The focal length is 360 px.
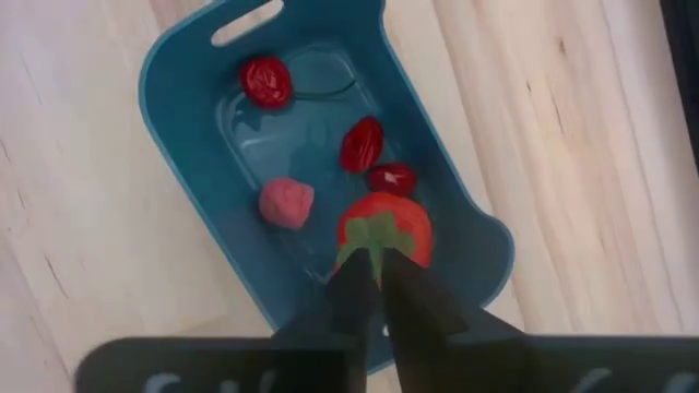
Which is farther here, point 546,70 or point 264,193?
point 546,70

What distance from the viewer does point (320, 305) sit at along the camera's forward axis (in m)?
0.07

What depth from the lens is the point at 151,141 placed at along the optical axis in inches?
7.37

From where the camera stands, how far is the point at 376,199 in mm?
161

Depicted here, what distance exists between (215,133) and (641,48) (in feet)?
0.82

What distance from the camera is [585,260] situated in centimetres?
21.8

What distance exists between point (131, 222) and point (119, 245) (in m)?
0.01

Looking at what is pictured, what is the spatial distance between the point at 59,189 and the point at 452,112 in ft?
0.71

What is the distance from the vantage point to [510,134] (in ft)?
0.68

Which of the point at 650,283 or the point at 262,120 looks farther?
the point at 650,283

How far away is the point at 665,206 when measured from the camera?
22.0 cm

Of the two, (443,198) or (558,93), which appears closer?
(443,198)

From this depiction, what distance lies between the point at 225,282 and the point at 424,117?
0.14 m

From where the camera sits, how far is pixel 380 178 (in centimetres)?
17.9

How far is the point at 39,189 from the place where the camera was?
7.24 inches

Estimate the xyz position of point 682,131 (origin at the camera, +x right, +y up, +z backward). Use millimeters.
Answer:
(207, 42, -217)

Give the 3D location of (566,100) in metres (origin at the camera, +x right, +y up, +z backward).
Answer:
(0.130, 0.058, -0.208)
